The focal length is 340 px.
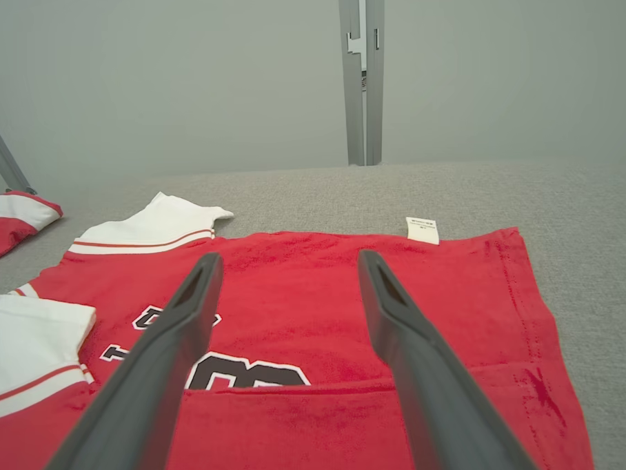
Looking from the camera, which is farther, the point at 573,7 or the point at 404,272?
the point at 573,7

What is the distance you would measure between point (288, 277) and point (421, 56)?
56.9 centimetres

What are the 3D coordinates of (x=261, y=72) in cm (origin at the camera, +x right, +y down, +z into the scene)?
(-10.6, -33.8, 70.0)

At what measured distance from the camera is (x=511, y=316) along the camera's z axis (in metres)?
0.23

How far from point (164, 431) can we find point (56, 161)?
43.44 inches

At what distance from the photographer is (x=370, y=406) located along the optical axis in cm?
19.6

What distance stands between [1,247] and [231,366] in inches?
14.22

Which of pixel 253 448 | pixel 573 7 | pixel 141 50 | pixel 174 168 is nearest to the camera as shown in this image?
pixel 253 448

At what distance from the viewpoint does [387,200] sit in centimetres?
37.8

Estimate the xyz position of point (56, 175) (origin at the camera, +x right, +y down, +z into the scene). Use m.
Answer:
(-0.747, -0.174, 0.916)

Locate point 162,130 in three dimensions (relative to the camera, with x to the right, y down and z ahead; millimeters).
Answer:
(-365, -254, 795)

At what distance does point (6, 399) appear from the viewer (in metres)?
0.20

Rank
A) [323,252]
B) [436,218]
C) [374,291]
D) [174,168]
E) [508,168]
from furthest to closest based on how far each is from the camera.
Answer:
1. [174,168]
2. [508,168]
3. [436,218]
4. [323,252]
5. [374,291]

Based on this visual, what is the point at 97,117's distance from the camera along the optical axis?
795 millimetres

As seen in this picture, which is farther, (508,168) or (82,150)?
(82,150)

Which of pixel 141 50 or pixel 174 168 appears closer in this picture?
pixel 141 50

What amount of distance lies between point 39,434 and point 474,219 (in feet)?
1.23

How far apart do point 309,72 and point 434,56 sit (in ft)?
0.77

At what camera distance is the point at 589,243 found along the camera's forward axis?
29.3 centimetres

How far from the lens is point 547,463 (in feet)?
0.56

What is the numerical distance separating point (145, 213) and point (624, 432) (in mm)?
446

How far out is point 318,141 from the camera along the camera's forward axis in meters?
0.77

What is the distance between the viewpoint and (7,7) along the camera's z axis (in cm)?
65.8
